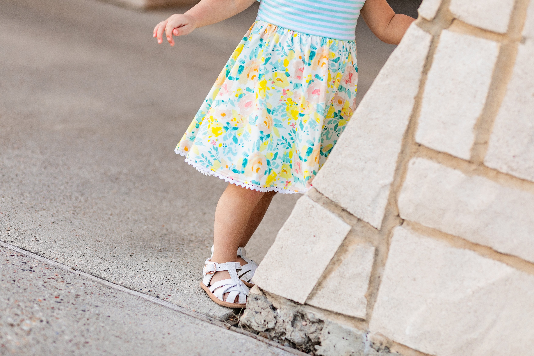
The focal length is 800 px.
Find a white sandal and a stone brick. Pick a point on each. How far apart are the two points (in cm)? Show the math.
White sandal: pixel (225, 284), depth ≈ 136.6 cm
Stone brick: pixel (375, 134), depth ≈ 120.0 cm
Offset across the image ≈ 33.9 cm
Depth offset = 136.6 - 120.0 = 16.6 cm
Total distance = sqrt(offset across the image^2 + depth offset^2) = sqrt(33.9^2 + 16.6^2) = 37.7 cm
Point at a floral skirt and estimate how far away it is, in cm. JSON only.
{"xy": [274, 110], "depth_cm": 133.3}
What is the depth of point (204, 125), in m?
1.345
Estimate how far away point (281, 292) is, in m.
1.263
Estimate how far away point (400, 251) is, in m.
1.196
